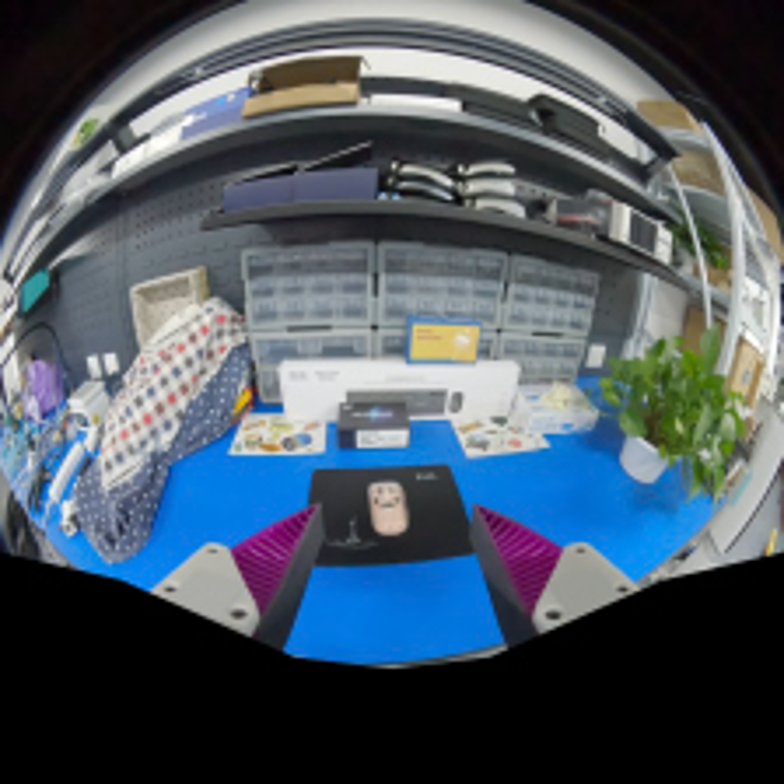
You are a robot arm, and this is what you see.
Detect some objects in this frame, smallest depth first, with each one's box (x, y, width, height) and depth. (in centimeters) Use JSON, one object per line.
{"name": "pink computer mouse", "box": [368, 480, 42, 56], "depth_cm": 44.6}
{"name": "black mouse pad", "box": [308, 466, 164, 101], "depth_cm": 45.1}
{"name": "patterned fabric cloth", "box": [102, 298, 146, 192], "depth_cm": 55.3}
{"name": "small black box", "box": [336, 402, 74, 46], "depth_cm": 60.7}
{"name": "yellow box", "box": [410, 322, 70, 42], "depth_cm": 61.8}
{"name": "cardboard box", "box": [508, 385, 90, 49], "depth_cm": 64.6}
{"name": "sticker sheet", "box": [228, 413, 98, 42], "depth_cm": 64.9}
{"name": "cardboard box", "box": [280, 357, 242, 63], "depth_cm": 65.2}
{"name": "sticker sheet", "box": [455, 416, 95, 42], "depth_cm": 65.6}
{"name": "woven basket", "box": [130, 266, 80, 84], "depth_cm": 69.8}

